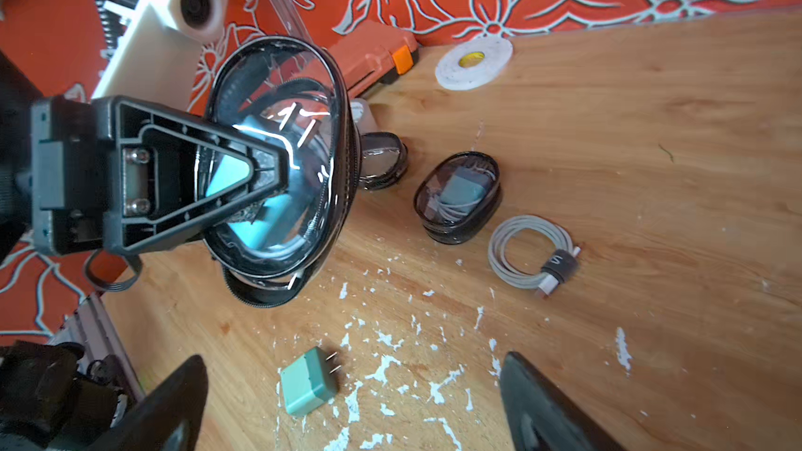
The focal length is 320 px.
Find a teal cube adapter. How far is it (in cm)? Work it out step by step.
Pixel: (307, 380)
Edges: (284, 397), (328, 369)
Span in pixels = √((328 - 284)² + (397 - 369)²) = 52 px
True span ≈ 4.7 cm
Depth = focal length × true span / span in pixels = 320 × 4.7 / 52 = 28.9 cm
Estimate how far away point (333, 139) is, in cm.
14.3
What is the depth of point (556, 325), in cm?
26.4
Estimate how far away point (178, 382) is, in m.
0.082
